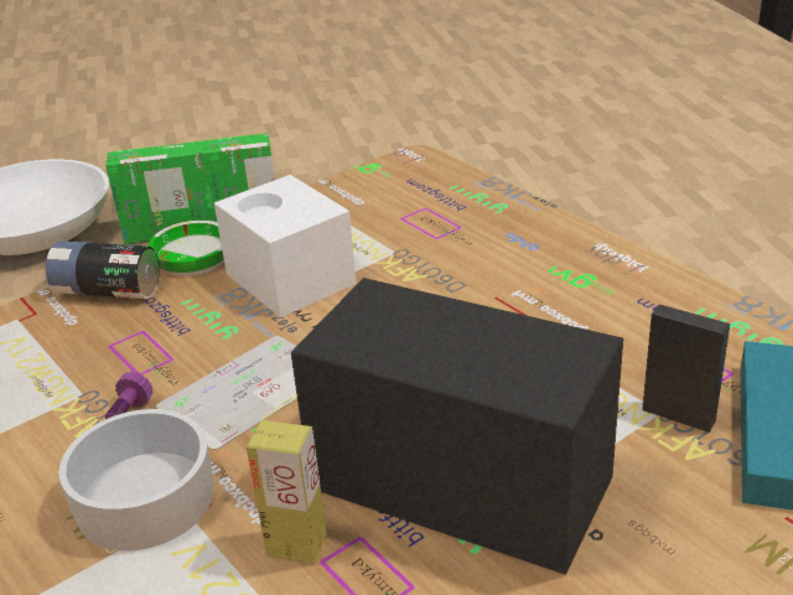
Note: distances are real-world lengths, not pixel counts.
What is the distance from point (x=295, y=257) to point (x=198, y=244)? 0.114 m.
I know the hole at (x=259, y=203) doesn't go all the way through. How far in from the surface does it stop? 0.009 m.
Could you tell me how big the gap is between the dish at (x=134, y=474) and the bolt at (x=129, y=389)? 0.020 m.
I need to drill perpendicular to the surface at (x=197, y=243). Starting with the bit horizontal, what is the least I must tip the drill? 90 degrees.
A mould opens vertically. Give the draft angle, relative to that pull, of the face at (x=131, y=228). 0 degrees.
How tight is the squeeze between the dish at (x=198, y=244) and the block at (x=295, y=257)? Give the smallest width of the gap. 0.008 m.
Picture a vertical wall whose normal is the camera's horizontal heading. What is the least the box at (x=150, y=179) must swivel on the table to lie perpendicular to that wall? 83 degrees.
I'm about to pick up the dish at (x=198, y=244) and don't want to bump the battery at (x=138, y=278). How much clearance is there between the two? 0.005 m.
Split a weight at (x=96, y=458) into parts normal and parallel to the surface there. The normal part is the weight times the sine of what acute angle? 3 degrees.
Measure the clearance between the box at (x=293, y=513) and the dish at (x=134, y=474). 0.037 m.
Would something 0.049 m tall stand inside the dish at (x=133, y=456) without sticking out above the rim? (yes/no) No.
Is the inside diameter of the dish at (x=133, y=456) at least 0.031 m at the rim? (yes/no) Yes.
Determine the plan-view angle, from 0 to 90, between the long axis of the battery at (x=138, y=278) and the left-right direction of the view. 12 degrees.
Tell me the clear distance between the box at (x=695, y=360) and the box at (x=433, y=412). 0.053 m.
